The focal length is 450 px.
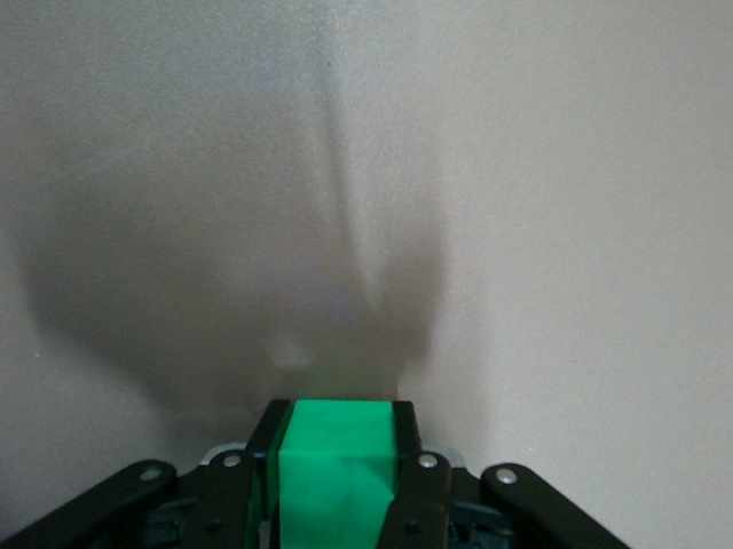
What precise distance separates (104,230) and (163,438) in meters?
0.07

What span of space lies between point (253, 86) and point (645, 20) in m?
0.12

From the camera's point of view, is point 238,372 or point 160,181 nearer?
point 160,181

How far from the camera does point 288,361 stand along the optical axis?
153mm

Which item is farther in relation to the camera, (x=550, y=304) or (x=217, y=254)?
(x=550, y=304)

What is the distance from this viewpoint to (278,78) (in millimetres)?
126

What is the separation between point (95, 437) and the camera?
153 millimetres

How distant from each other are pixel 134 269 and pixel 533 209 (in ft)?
0.43

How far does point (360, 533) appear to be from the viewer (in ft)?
0.39

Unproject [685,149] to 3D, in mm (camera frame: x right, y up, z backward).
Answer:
(106, 44, -148)

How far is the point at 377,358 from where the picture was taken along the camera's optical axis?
15.7 cm

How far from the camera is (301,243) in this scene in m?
0.14

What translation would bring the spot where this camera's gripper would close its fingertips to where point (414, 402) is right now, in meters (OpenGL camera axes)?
(0.027, 0.017, 0.000)

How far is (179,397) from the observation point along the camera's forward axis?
152 mm

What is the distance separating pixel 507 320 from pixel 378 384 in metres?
0.05

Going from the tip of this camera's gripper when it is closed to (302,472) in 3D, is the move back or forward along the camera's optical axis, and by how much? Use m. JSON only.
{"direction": "back", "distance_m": 0.045}

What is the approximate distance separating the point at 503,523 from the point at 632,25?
0.15m

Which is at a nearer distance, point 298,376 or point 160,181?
point 160,181

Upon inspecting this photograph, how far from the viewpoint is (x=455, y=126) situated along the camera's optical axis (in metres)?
0.14

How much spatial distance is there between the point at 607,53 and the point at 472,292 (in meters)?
0.09

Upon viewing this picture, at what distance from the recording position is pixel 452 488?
0.11m

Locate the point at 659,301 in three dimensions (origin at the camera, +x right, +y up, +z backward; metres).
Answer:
(0.108, -0.008, -0.165)

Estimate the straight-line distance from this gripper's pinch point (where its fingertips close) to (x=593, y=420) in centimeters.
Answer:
10.1

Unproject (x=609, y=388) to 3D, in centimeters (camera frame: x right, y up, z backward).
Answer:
(9.5, -4.3, -17.4)

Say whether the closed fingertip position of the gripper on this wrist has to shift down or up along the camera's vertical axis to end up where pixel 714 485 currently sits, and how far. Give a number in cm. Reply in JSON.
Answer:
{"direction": "down", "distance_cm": 3.0}
